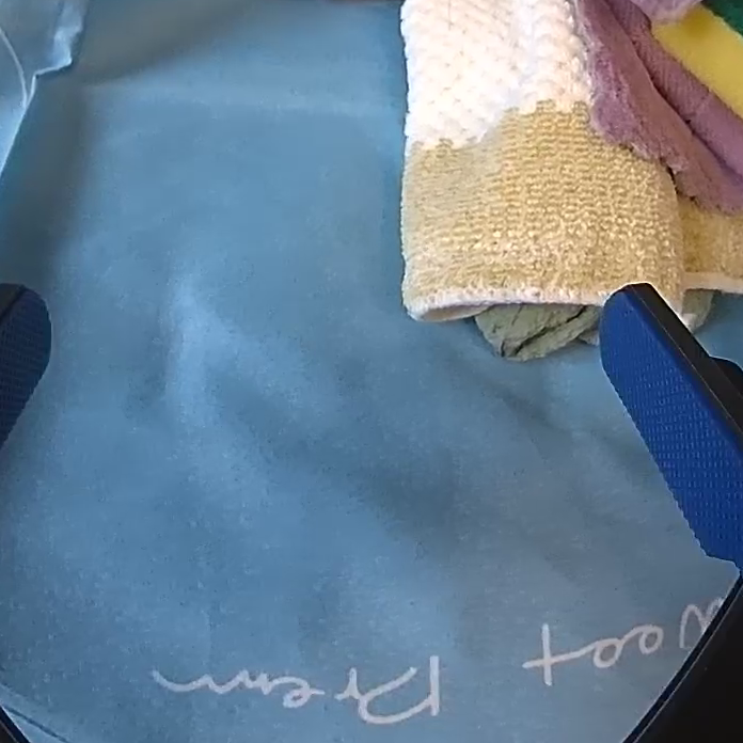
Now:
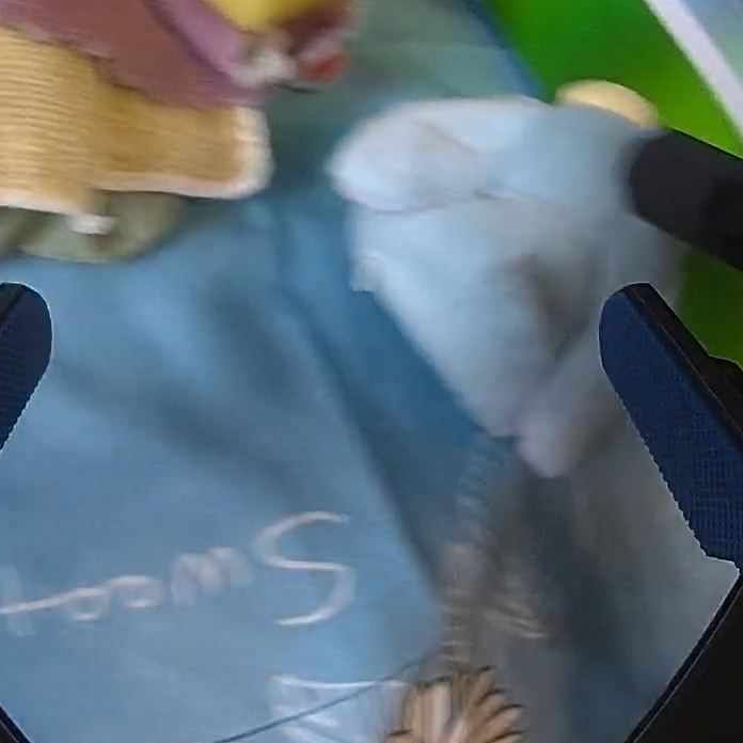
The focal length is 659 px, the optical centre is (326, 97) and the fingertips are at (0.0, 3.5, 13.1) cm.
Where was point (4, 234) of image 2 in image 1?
[577, 328]
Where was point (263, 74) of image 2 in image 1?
out of view
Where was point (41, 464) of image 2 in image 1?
[589, 530]
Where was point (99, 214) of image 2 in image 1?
[687, 311]
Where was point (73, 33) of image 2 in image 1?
[663, 150]
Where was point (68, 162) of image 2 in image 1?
[669, 267]
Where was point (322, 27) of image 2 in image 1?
out of view
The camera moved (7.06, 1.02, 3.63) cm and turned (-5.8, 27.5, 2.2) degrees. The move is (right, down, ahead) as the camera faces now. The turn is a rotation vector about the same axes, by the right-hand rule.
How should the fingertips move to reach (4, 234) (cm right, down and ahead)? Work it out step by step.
Same point in image 1: (577, 328)
Lens distortion: too large to triangulate
Estimated depth ≈ 15.4 cm
Right of the camera ≈ -8.3 cm
Down from the camera ≈ 3.6 cm
From the fingertips = (right, down, depth) - fingertips = (-8.3, 3.6, 15.4) - (0.0, 3.5, 13.1) = (-8.3, 0.1, 2.3) cm
Between the fingers? no
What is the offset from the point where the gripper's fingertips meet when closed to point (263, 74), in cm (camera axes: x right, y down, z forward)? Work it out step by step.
Same point in image 1: out of view, so can't triangulate
Estimated depth ≈ 19.7 cm
Right of the camera = (x - centre x) * depth / focal length = (263 - 326) * 19.7 / 659 = -1.9 cm
Down from the camera = (y - centre y) * depth / focal length = (74 - 97) * 19.7 / 659 = -0.7 cm
From the fingertips = (right, down, depth) - fingertips = (-1.9, -0.7, 19.7) - (0.0, 3.5, 13.1) = (-1.9, -4.2, 6.6) cm
Between the fingers? no
